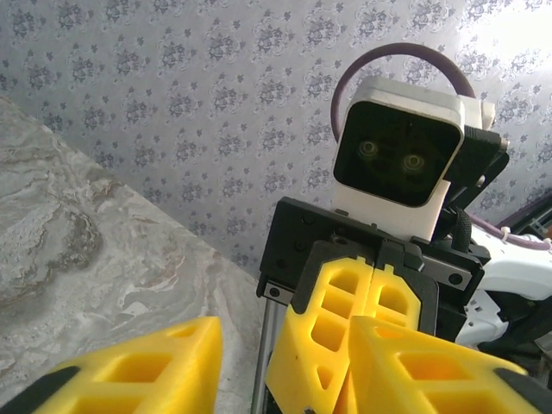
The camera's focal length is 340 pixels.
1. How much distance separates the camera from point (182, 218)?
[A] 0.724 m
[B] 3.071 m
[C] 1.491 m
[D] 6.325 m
A
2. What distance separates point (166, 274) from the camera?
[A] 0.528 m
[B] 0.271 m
A
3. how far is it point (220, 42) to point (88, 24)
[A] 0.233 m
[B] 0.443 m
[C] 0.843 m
A
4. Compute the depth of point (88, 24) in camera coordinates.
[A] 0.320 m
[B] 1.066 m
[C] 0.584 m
C
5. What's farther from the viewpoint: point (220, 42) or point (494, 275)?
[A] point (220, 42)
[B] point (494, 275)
A
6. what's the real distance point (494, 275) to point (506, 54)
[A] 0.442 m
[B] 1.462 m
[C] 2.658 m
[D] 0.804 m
A
